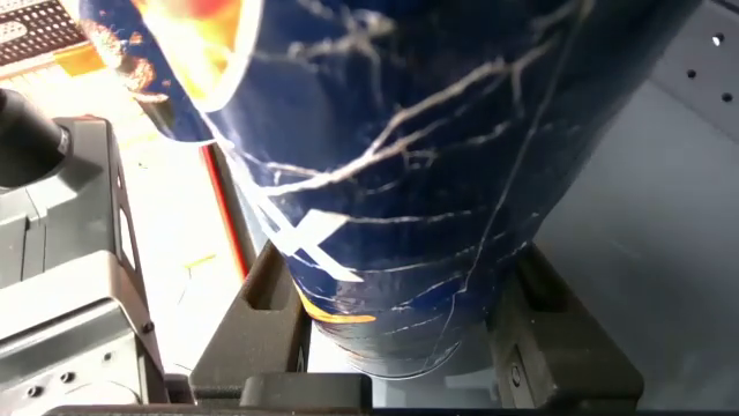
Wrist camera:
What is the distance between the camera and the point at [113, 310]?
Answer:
33.7 cm
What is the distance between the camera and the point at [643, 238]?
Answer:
22.8 cm
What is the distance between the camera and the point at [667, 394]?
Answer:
18.0 cm
